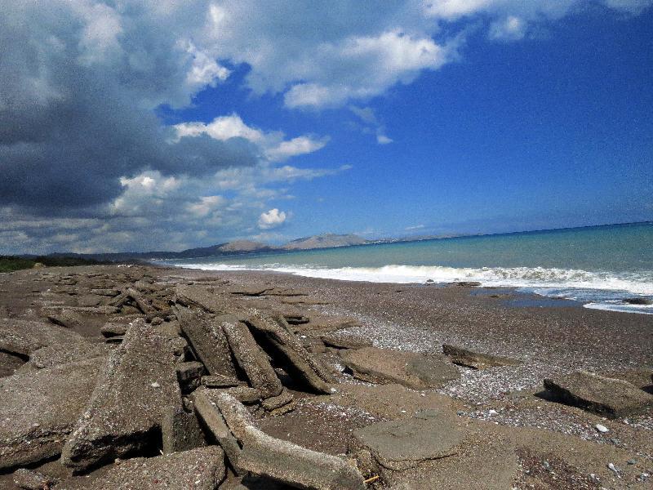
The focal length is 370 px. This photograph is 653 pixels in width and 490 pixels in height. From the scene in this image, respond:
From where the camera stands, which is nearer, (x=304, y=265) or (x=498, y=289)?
(x=498, y=289)

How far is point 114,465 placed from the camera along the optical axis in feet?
12.1

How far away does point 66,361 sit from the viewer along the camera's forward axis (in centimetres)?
557

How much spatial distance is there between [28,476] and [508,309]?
1442 centimetres

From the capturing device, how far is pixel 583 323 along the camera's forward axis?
11.2 metres

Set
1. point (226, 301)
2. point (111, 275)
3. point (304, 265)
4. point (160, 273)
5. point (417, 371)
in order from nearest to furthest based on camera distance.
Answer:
point (417, 371), point (226, 301), point (111, 275), point (160, 273), point (304, 265)

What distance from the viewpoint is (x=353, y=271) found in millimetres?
36906

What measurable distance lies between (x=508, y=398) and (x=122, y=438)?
18.4ft

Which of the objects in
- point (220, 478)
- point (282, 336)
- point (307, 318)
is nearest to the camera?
point (220, 478)

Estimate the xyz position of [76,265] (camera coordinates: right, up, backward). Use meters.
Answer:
(-33.10, -2.65, -49.22)

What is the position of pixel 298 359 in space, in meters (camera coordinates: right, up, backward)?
(-0.45, -1.84, -5.98)

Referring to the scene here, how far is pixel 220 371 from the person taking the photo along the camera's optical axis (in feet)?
18.2

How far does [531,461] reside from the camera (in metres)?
4.07

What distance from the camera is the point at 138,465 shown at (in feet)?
11.3

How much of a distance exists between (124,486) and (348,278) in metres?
26.9

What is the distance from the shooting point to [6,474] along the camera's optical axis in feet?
11.7

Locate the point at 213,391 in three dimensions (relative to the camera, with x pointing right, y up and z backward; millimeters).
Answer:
(-1428, -1851, -4699)

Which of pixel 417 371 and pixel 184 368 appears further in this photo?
pixel 417 371

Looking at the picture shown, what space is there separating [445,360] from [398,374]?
1585 mm

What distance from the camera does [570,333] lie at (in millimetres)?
10289

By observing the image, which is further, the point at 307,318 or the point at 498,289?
the point at 498,289

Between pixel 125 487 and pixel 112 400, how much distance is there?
1049 millimetres

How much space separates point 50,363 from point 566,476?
22.3 feet
